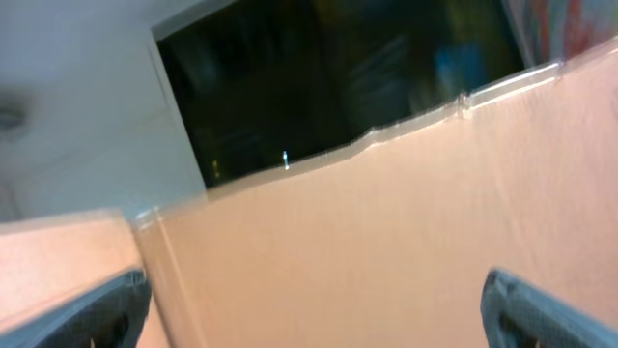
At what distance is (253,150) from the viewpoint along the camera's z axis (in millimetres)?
2333

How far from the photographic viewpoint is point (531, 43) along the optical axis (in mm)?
2024

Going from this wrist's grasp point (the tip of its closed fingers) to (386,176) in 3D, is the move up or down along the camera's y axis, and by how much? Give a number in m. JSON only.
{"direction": "up", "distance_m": 0.031}

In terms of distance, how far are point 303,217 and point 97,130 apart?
2.449 m

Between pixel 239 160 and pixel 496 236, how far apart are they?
2007 mm

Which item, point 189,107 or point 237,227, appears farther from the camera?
point 189,107

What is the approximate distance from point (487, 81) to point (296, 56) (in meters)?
1.342

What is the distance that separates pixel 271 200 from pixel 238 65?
6.340 feet

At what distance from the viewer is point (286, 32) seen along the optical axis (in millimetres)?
2273

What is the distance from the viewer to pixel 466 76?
216.6cm

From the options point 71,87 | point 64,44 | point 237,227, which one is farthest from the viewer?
point 71,87

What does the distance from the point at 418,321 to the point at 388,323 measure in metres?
0.056

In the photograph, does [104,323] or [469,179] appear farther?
[469,179]

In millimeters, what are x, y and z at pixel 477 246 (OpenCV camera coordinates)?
(295, 125, 549)

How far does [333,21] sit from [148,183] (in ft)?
5.979

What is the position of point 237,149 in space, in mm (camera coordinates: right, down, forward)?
(-546, -193, 2345)

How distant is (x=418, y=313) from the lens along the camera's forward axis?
0.583 metres

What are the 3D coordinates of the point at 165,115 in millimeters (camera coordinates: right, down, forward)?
(-1074, -443, 2320)

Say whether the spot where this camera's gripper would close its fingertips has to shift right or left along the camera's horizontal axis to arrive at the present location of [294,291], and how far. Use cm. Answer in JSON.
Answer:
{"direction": "left", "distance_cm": 3.0}

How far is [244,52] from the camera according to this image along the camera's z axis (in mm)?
2307

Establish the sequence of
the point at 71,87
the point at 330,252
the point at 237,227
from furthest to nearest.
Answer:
the point at 71,87 > the point at 237,227 > the point at 330,252

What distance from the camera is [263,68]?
230.1cm

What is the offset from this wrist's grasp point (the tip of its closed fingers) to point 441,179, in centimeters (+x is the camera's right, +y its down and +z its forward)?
(23.5, -2.6, 46.2)

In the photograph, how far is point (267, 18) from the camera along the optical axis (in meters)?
2.278

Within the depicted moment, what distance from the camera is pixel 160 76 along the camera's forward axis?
2306mm

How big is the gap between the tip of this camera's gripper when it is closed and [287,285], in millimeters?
591

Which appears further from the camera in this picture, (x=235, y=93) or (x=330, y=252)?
(x=235, y=93)
